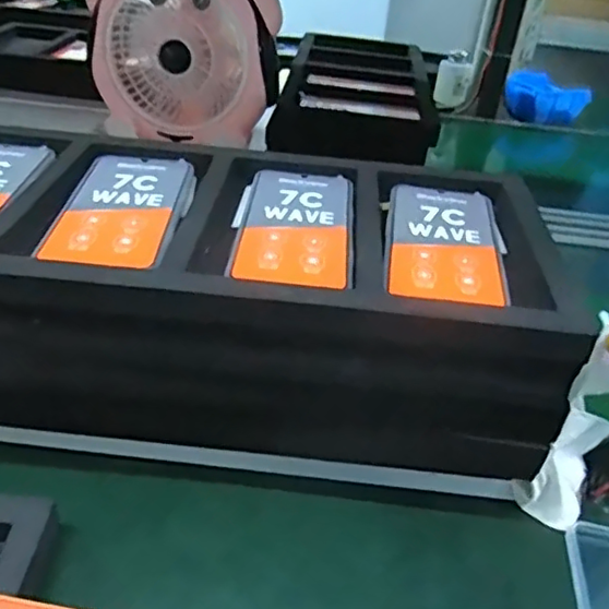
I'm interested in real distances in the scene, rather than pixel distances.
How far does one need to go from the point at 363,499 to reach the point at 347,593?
79mm

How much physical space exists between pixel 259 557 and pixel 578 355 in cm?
23.1

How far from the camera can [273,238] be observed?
43.4 cm

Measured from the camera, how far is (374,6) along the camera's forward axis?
7.236ft

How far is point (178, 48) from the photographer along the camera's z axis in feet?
2.67

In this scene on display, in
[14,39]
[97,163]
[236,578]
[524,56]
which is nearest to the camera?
[236,578]

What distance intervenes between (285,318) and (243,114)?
549mm

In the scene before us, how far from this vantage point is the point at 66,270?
1.209 ft

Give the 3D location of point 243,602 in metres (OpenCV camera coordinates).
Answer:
(-0.036, 0.179, 0.387)

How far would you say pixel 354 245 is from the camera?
16.88 inches

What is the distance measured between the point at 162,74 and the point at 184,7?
9.4 cm

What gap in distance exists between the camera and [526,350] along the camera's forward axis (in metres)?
0.37

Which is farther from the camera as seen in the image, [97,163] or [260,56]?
[260,56]

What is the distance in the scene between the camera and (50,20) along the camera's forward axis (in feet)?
4.06

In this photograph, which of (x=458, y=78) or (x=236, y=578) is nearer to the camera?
(x=236, y=578)

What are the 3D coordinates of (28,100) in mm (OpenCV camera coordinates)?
(-444, -328, 1040)

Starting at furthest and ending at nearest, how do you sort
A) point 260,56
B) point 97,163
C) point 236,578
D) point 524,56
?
point 524,56 → point 260,56 → point 97,163 → point 236,578

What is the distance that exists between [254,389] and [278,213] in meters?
0.13

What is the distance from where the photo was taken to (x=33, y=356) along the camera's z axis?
1.262 feet

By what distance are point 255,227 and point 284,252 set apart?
3.3cm

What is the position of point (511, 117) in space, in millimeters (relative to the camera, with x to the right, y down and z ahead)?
(405, -366, 1261)

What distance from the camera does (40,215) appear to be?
42.7 cm

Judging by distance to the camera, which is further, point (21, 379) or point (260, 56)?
point (260, 56)
